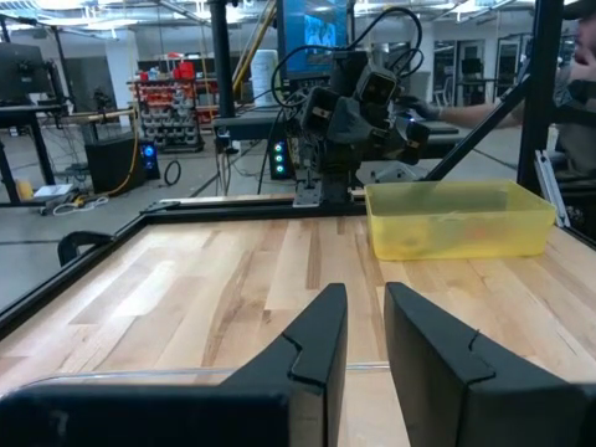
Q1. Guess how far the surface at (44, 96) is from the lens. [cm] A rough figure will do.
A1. 400

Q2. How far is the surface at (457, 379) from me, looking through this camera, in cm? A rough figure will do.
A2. 6

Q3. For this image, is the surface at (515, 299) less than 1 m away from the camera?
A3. Yes

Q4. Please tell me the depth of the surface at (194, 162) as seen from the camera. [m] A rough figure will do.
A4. 5.64

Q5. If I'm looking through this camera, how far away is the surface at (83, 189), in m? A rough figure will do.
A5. 4.59

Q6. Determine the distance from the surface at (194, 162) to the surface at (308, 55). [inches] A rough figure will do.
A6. 190

